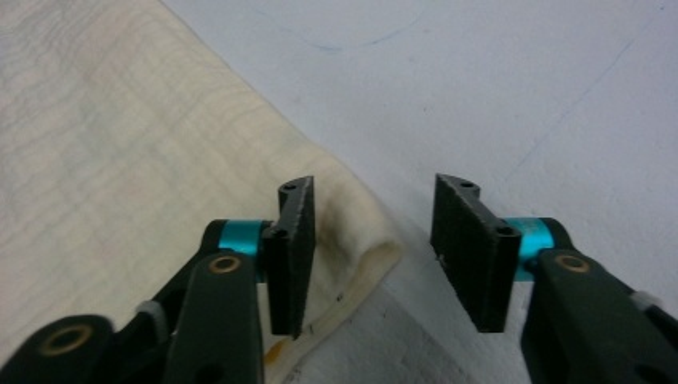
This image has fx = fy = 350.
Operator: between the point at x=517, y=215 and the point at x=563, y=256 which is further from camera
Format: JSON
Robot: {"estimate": "point at x=517, y=215"}
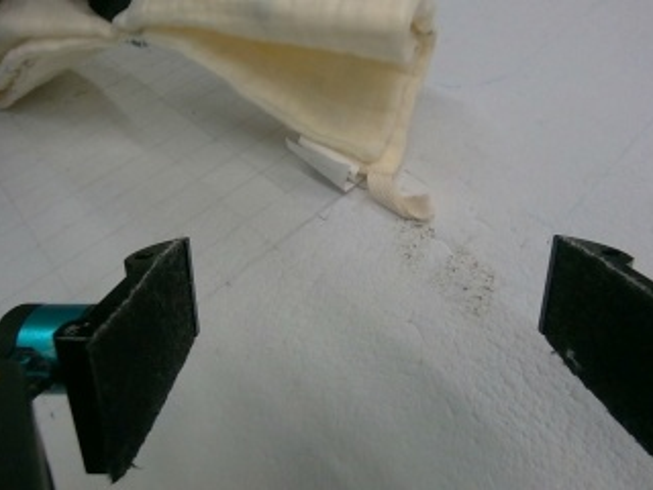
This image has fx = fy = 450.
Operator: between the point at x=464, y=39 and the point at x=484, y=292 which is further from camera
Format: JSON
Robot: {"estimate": "point at x=464, y=39"}
